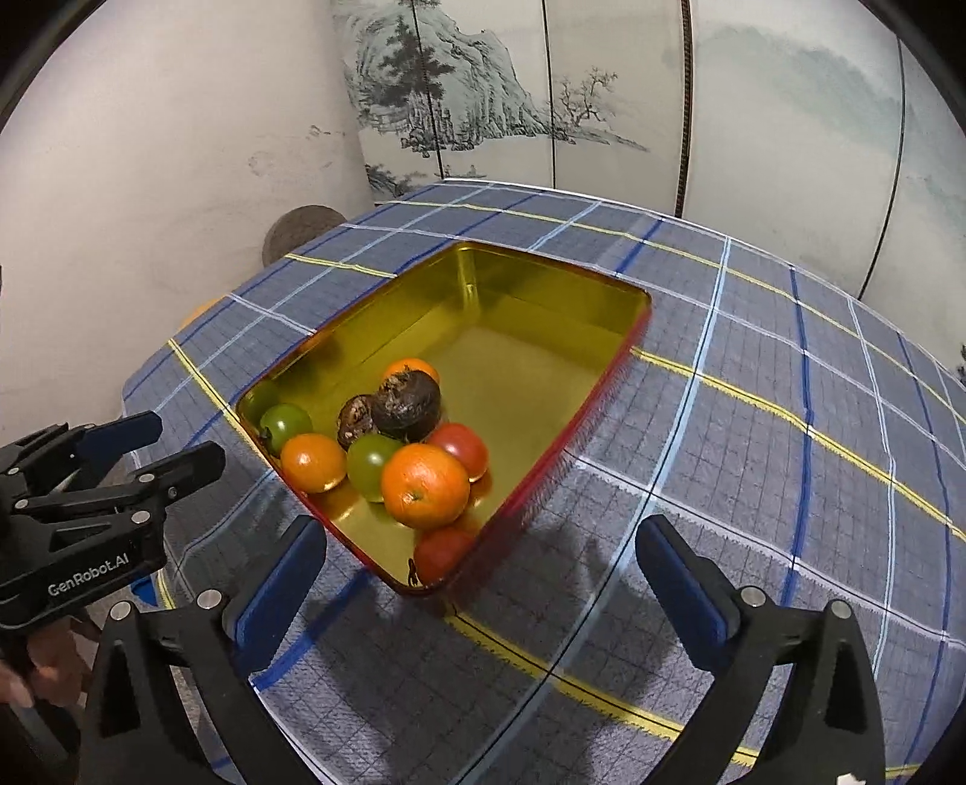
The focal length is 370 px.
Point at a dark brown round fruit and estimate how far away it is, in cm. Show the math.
Location: (407, 401)
Opposite edges: (372, 406), (441, 406)
Size in pixels = 441 − 372 = 69 px
True size ≈ 3.6 cm
Distance from the camera = focal length × true size / size in pixels = 370 × 3.6 / 69 = 19.3 cm
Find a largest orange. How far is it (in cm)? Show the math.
Location: (424, 483)
Opposite edges: (381, 476), (468, 498)
Size in pixels = √((468 − 381)² + (498 − 476)²) = 90 px
True size ≈ 4.0 cm
Distance from the camera = focal length × true size / size in pixels = 370 × 4.0 / 90 = 16.4 cm
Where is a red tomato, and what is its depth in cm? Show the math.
Location: (454, 437)
Opposite edges: (438, 426), (486, 469)
Size in pixels = √((486 − 438)² + (469 − 426)²) = 64 px
True size ≈ 3.3 cm
Distance from the camera = focal length × true size / size in pixels = 370 × 3.3 / 64 = 19.1 cm
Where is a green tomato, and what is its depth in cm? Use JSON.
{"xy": [370, 451], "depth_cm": 18.3}
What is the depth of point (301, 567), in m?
0.086
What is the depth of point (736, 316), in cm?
28.1
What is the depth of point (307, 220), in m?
1.355
